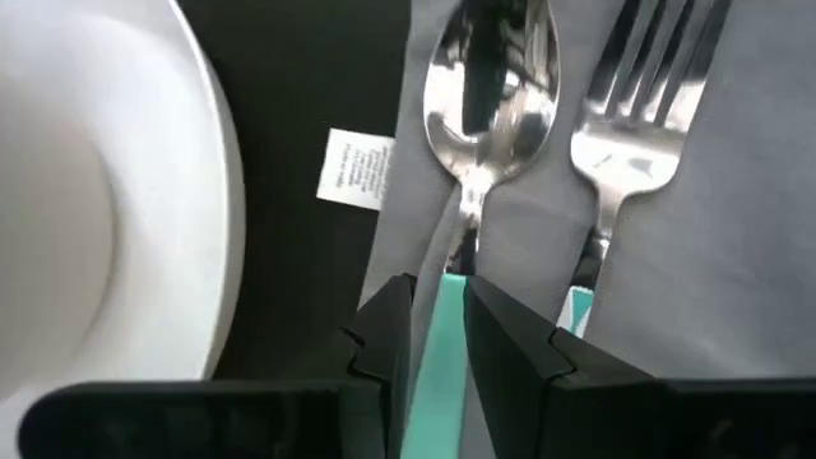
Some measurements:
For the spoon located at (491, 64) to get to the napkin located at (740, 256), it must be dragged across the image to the right.
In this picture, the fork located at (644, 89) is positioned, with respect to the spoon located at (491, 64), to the right.
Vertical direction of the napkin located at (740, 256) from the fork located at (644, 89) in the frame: down
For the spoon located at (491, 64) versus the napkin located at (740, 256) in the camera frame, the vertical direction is up.
